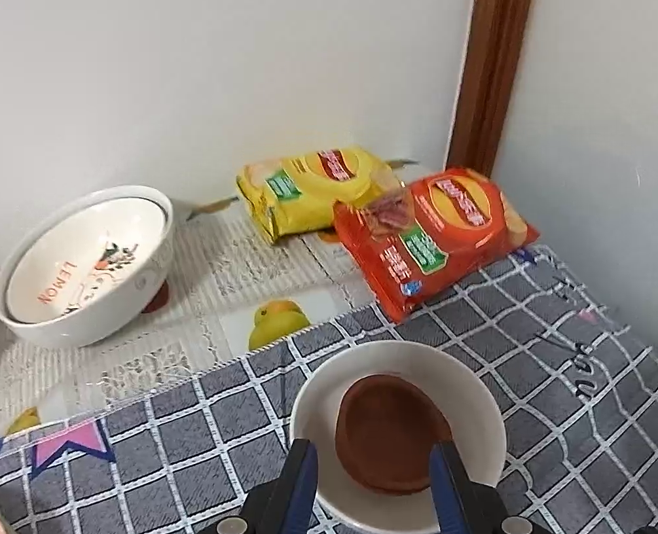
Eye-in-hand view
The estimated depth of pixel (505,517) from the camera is 3 in.
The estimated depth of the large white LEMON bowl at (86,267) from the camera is 15 in.
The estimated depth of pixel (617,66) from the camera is 14 in.
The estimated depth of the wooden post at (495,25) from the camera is 18 in.
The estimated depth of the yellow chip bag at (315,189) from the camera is 16 in.
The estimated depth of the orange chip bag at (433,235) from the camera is 14 in.
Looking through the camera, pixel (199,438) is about 10 in away.
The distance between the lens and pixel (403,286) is 13 in.
